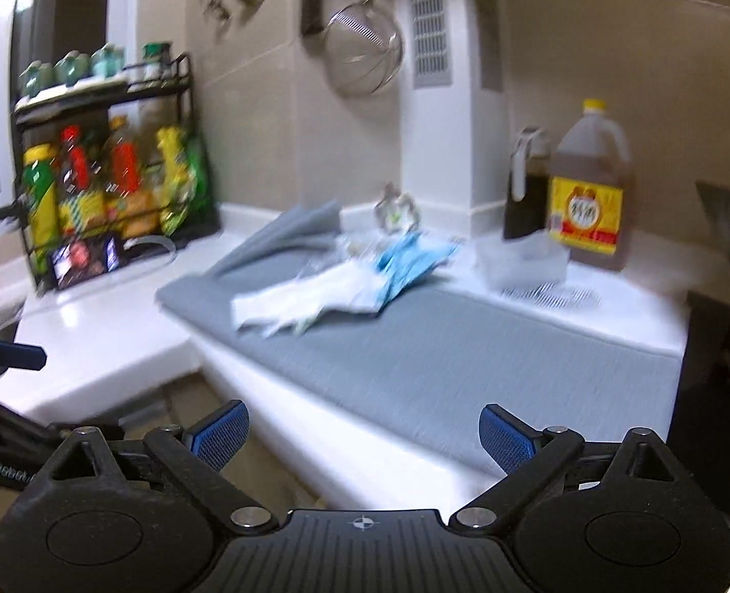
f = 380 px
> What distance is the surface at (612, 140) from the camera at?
Depth: 43.9 centimeters.
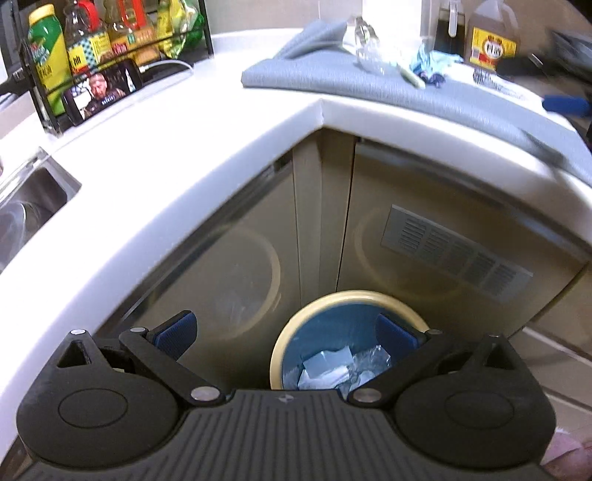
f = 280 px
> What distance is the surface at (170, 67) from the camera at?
Depth: 45.0 centimeters.
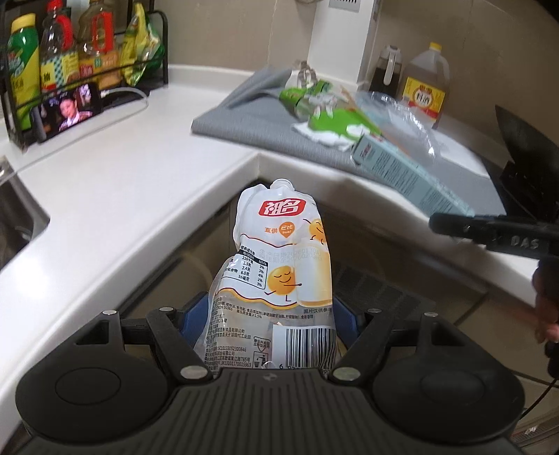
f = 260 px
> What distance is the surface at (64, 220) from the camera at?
Depth: 20.6 centimeters.
